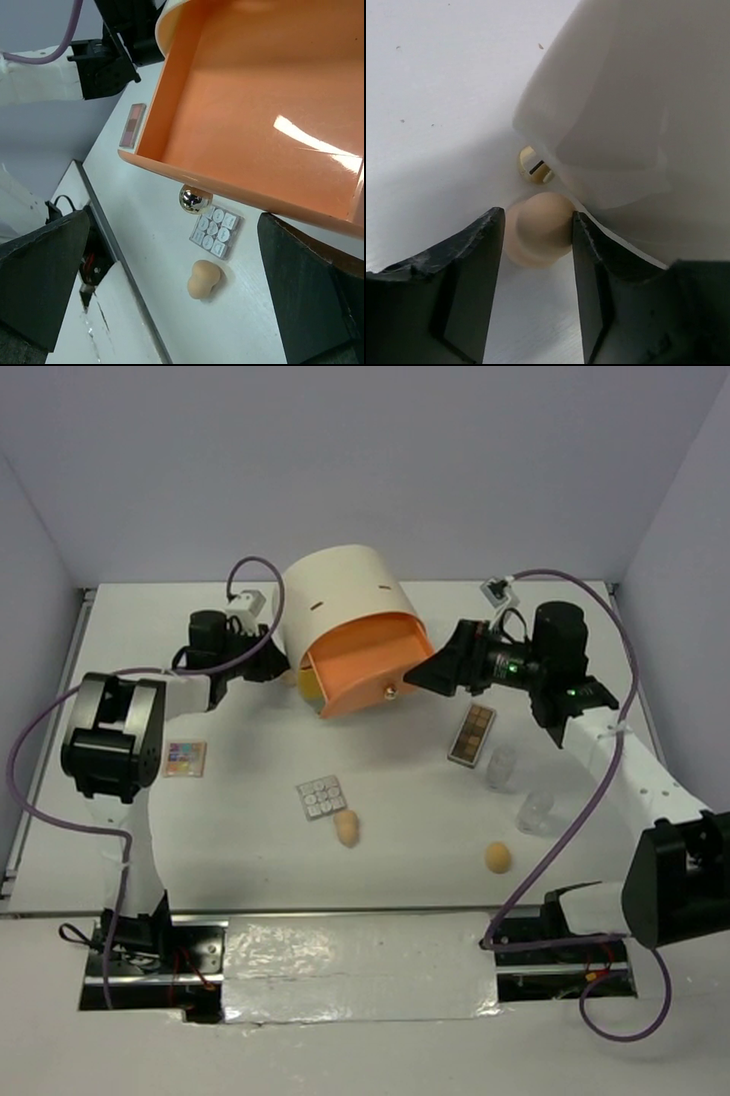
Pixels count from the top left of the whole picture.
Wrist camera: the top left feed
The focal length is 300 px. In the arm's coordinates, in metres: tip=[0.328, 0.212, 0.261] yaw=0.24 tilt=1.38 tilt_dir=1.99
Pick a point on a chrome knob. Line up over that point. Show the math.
Chrome knob: at (194, 199)
Going straight down, the gripper lands at: (338, 270)
Error right in the picture ≈ -0.017 m
Error up in the picture ≈ 0.026 m
Picture right, in the arm's axes = (cos(yaw), sin(yaw)) = (cos(0.24), sin(0.24)) = (0.971, 0.238)
Picture up, in the arm's axes = (-sin(yaw), cos(yaw)) = (-0.238, 0.971)
Move = error right × picture right + error up × picture up = -0.017 × (0.971, 0.238) + 0.026 × (-0.238, 0.971) = (-0.023, 0.021) m
Goal = tip + move = (0.328, 0.212) + (-0.023, 0.021) = (0.305, 0.233) m
Distance to move = √((-0.023)² + 0.021²) = 0.031 m
Lined up before the move (within 0.02 m)? 0.031 ≥ 0.02, so no
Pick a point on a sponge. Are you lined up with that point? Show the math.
Sponge: at (204, 278)
Going straight down, the gripper lands at: (338, 270)
Error right in the picture ≈ -0.157 m
Error up in the picture ≈ 0.003 m
Picture right, in the arm's axes = (cos(yaw), sin(yaw)) = (cos(0.24), sin(0.24)) = (0.971, 0.238)
Picture up, in the arm's axes = (-sin(yaw), cos(yaw)) = (-0.238, 0.971)
Move = error right × picture right + error up × picture up = -0.157 × (0.971, 0.238) + 0.003 × (-0.238, 0.971) = (-0.153, -0.034) m
Goal = tip + move = (0.328, 0.212) + (-0.153, -0.034) = (0.175, 0.178) m
Distance to move = √((-0.153)² + (-0.034)²) = 0.157 m
Lined up (within 0.02 m)? 0.157 ≥ 0.02, so no
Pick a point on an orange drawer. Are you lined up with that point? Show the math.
Orange drawer: at (275, 98)
Going straight down, the gripper lands at: (338, 270)
Error right in the picture ≈ 0.037 m, after correcting for the viewing angle (in raw pixels, the point is left of the landing spot)
Error up in the picture ≈ 0.093 m
Picture right, in the arm's axes = (cos(yaw), sin(yaw)) = (cos(0.24), sin(0.24)) = (0.971, 0.238)
Picture up, in the arm's axes = (-sin(yaw), cos(yaw)) = (-0.238, 0.971)
Move = error right × picture right + error up × picture up = 0.037 × (0.971, 0.238) + 0.093 × (-0.238, 0.971) = (0.014, 0.099) m
Goal = tip + move = (0.328, 0.212) + (0.014, 0.099) = (0.342, 0.311) m
Distance to move = √(0.014² + 0.099²) = 0.100 m
Lined up (within 0.02 m)? 0.100 ≥ 0.02, so no
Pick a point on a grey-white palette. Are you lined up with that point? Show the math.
Grey-white palette: at (213, 229)
Going straight down, the gripper lands at: (338, 270)
Error right in the picture ≈ -0.153 m
Error up in the picture ≈ 0.070 m
Picture right, in the arm's axes = (cos(yaw), sin(yaw)) = (cos(0.24), sin(0.24)) = (0.971, 0.238)
Picture up, in the arm's axes = (-sin(yaw), cos(yaw)) = (-0.238, 0.971)
Move = error right × picture right + error up × picture up = -0.153 × (0.971, 0.238) + 0.070 × (-0.238, 0.971) = (-0.165, 0.032) m
Goal = tip + move = (0.328, 0.212) + (-0.165, 0.032) = (0.163, 0.244) m
Distance to move = √((-0.165)² + 0.032²) = 0.168 m
Lined up (within 0.02 m)? 0.168 ≥ 0.02, so no
